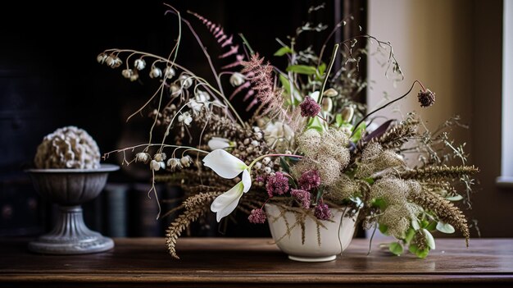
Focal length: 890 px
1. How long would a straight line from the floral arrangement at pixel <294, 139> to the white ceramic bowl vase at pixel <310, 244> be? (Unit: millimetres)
184 millimetres
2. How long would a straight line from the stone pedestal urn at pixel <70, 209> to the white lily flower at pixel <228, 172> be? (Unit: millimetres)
396 millimetres
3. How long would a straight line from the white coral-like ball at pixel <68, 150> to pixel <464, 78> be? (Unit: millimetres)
1008 millimetres
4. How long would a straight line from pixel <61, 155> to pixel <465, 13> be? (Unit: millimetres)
1058 millimetres
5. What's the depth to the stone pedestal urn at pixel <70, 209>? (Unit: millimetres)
1657 millimetres
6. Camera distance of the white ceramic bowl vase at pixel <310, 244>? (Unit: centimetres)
150.7 centimetres
